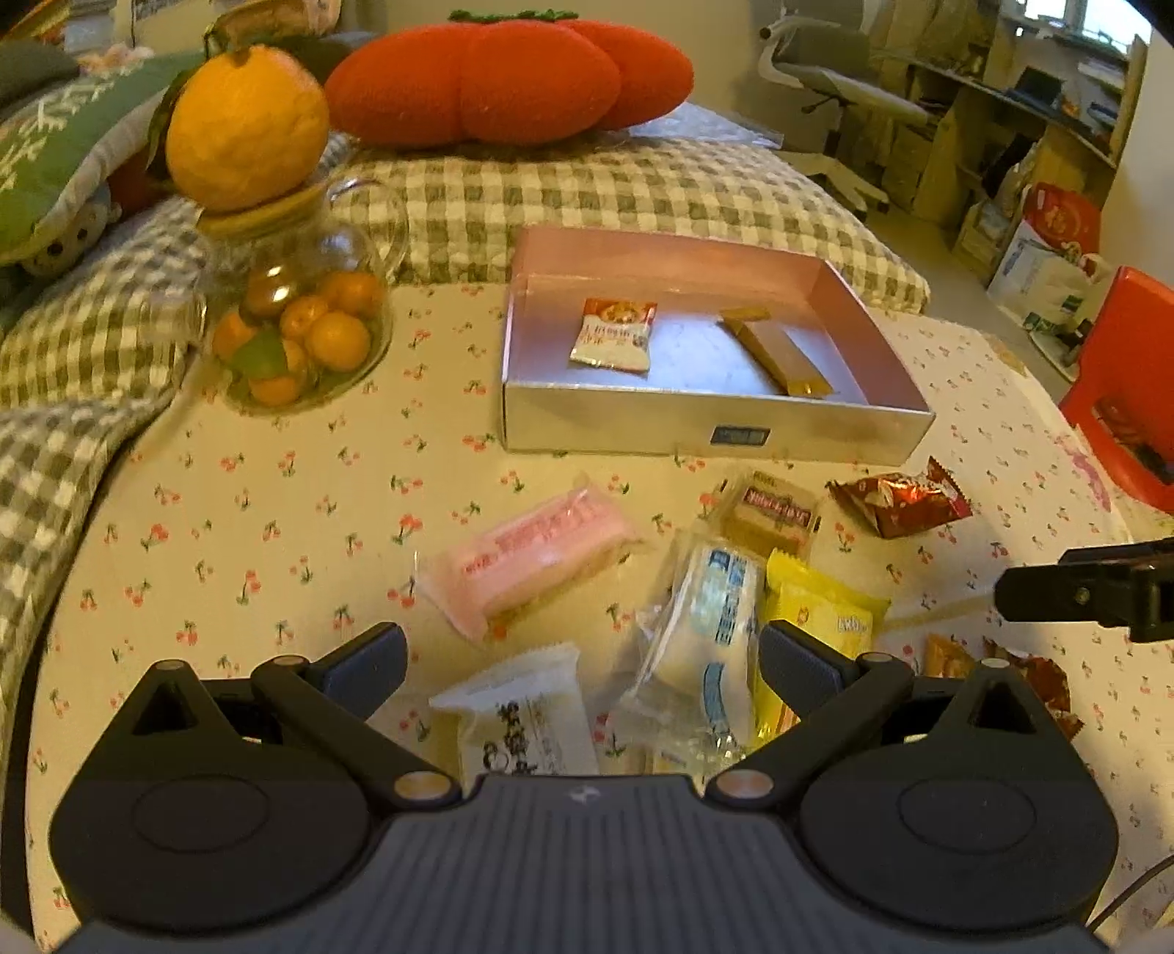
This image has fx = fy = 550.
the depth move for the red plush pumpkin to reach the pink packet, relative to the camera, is closer
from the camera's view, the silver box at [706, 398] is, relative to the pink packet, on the right.
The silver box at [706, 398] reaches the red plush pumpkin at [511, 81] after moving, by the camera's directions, 11.6 cm left, 27.1 cm up and 6.2 cm forward.
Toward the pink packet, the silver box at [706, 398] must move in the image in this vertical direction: down.
